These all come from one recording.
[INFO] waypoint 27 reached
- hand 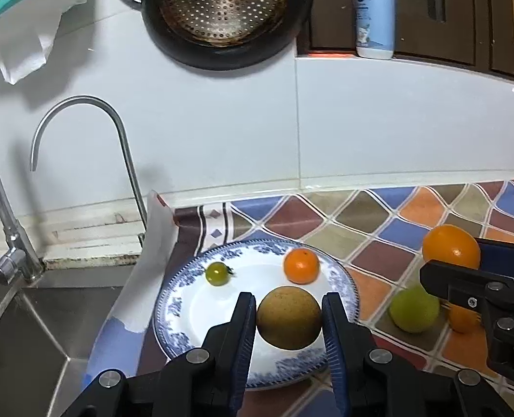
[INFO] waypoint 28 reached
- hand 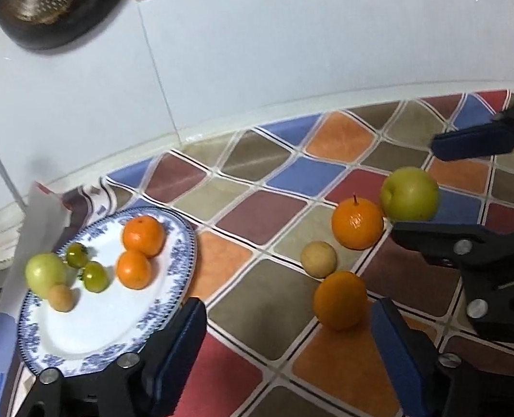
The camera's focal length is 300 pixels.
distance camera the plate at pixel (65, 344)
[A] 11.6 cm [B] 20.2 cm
B
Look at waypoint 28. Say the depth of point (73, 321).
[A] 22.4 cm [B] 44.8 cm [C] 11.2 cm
A
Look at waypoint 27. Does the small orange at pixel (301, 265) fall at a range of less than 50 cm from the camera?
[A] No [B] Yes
B
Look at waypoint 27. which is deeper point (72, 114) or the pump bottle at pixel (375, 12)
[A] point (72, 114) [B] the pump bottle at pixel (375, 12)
A
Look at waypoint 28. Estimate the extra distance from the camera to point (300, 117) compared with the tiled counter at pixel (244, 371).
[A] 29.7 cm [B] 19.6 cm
B
